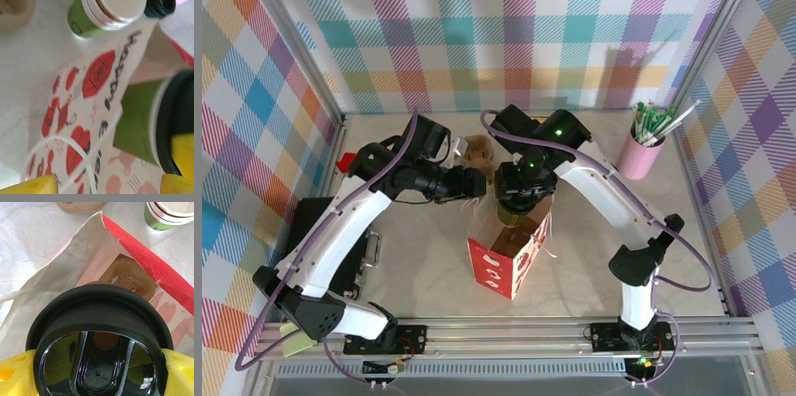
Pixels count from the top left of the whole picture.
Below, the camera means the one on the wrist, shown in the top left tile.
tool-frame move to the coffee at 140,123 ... right by 2.5 cm, up by 0.5 cm, forward by 5.5 cm
